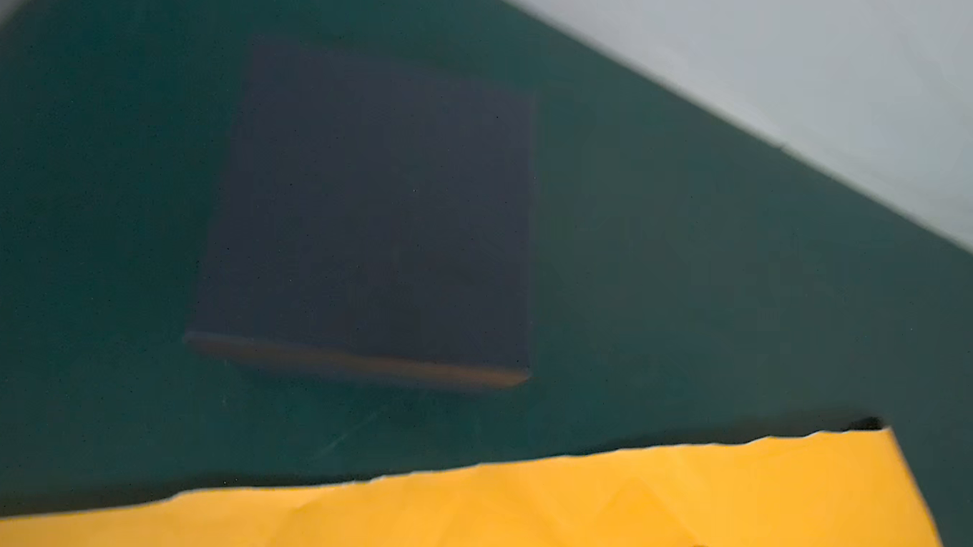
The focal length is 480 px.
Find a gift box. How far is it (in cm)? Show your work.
Location: (368, 209)
Endpoints: (218, 194), (531, 246)
Span in pixels = √((531 − 218)² + (246 − 194)²) = 317 px
Physical span ≈ 13.1 cm
Depth = focal length × physical span ÷ span in pixels = 480 × 13.1 ÷ 317 = 19.8 cm
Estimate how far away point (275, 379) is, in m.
0.245
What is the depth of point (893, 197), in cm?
37.9
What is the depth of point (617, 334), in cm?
29.7
